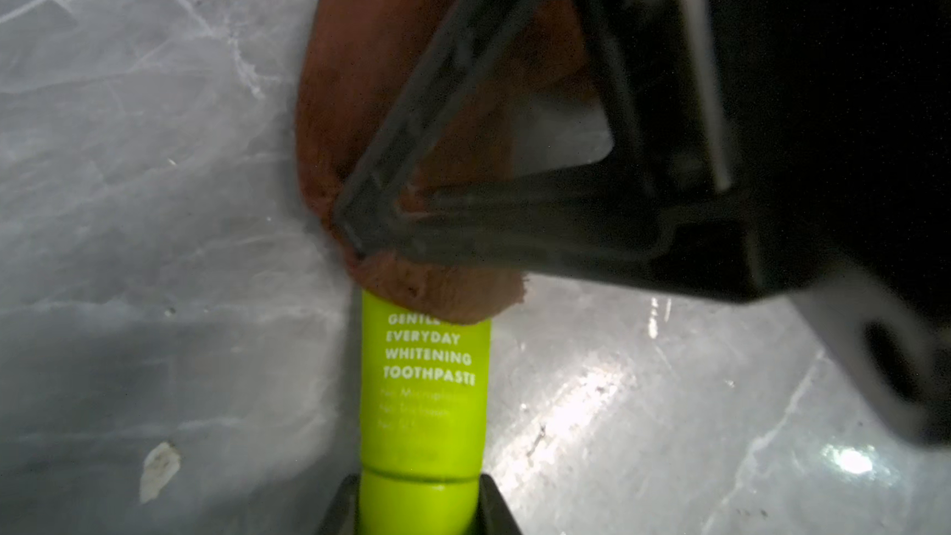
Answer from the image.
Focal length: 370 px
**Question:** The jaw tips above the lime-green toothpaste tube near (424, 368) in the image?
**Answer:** no

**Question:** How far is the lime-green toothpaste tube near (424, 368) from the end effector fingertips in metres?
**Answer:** 0.032

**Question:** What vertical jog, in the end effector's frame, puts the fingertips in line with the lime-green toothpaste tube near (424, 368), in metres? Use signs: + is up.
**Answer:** 0.031

